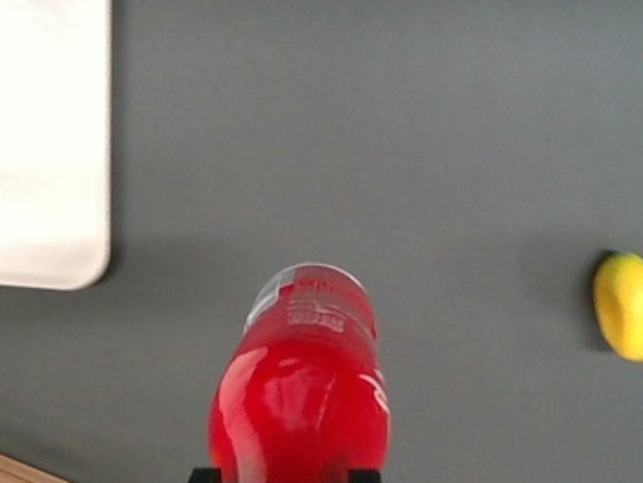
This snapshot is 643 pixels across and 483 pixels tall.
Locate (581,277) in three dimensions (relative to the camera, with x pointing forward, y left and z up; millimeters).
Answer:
(554, -203, -28)

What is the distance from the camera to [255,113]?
19.84 inches

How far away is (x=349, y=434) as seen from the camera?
0.173m

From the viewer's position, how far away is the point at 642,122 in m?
0.519

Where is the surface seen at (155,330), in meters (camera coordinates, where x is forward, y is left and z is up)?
(0.550, 0.129, -0.070)

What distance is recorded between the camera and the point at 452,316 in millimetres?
558

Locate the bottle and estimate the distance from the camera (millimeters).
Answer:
(295, 399), 174 millimeters

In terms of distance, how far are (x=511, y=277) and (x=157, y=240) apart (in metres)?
0.271

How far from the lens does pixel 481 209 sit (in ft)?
1.749

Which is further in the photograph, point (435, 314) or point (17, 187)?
point (435, 314)

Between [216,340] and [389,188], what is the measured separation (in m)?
0.178

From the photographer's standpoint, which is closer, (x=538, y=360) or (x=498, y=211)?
(x=498, y=211)

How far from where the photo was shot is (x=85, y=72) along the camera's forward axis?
19.25 inches

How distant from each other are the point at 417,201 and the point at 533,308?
130 millimetres

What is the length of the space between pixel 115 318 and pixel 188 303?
0.058 metres

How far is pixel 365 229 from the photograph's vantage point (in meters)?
0.533

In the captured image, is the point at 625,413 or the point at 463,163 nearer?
the point at 463,163

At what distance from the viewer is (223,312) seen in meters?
0.548
